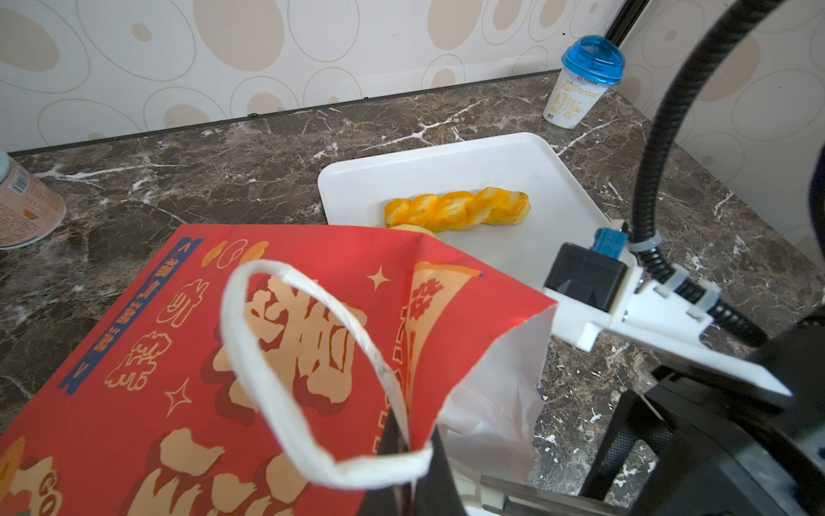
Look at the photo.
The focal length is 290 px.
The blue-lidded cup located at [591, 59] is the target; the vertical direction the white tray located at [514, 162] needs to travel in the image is up.
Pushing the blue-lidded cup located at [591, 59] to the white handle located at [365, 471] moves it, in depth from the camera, closer
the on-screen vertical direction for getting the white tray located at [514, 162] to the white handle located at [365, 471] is down
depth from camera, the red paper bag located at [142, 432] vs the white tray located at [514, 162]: closer
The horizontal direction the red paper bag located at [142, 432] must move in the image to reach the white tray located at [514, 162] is right.
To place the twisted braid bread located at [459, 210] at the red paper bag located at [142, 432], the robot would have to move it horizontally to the left in the image.
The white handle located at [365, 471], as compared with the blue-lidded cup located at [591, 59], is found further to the left in the image.
